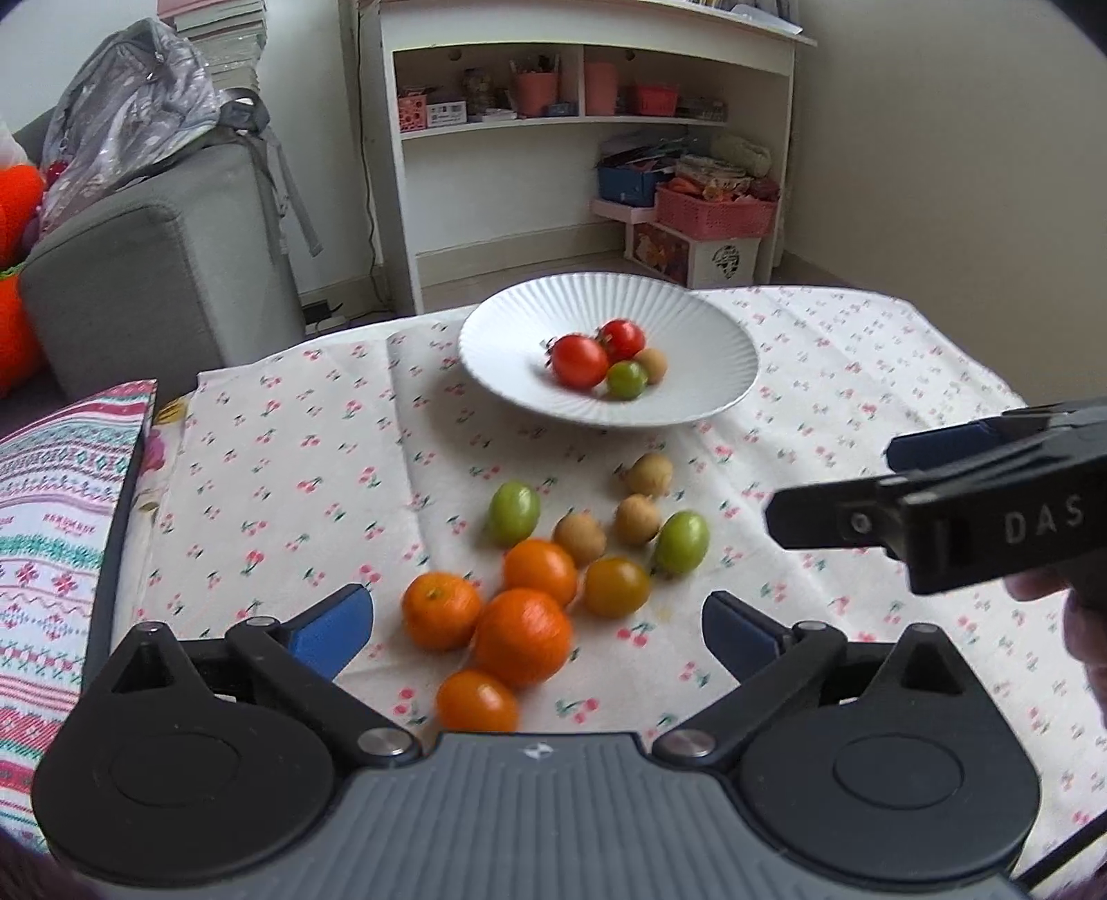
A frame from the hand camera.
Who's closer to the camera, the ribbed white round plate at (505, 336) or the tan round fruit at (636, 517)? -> tan round fruit
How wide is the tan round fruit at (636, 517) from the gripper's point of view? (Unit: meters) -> 0.026
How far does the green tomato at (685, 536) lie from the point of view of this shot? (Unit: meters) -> 0.248
